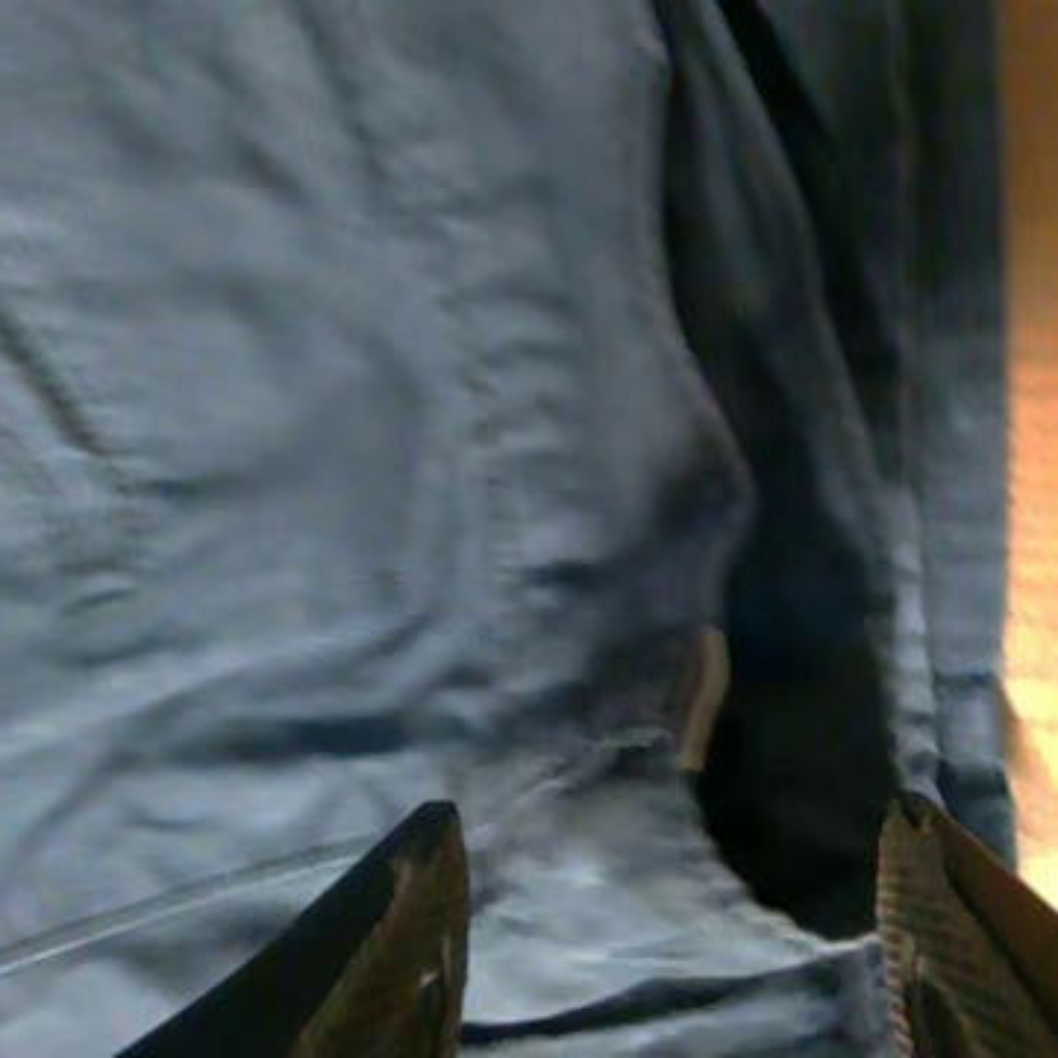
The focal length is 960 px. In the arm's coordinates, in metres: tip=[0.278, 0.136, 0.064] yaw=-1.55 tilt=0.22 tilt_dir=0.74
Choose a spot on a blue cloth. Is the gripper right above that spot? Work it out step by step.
Blue cloth: at (365, 354)
Where the gripper would land: (733, 612)
Error right in the picture ≈ -0.066 m
Error up in the picture ≈ 0.044 m
Picture right, in the arm's axes = (cos(yaw), sin(yaw)) = (cos(-1.55), sin(-1.55)) = (0.021, -1.000)
Picture up, in the arm's axes = (-sin(yaw), cos(yaw)) = (1.000, 0.021)
Move = error right × picture right + error up × picture up = -0.066 × (0.021, -1.000) + 0.044 × (1.000, 0.021) = (0.043, 0.067) m
Target = tip + move = (0.278, 0.136) + (0.043, 0.067) = (0.321, 0.203) m
Length of the move = √(0.043² + 0.067²) = 0.080 m
Lined up (within 0.02 m)? 0.080 ≥ 0.02, so no
